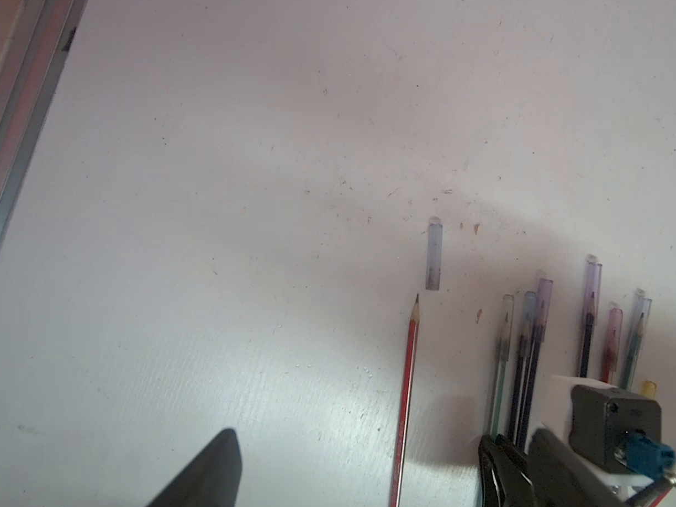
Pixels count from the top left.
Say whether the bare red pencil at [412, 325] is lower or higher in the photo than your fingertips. Higher.
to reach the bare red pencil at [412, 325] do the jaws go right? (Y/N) Y.
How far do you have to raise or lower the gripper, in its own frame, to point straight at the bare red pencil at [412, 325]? 9.0 centimeters down.
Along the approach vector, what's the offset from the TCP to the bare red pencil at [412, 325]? 16.0 centimeters.
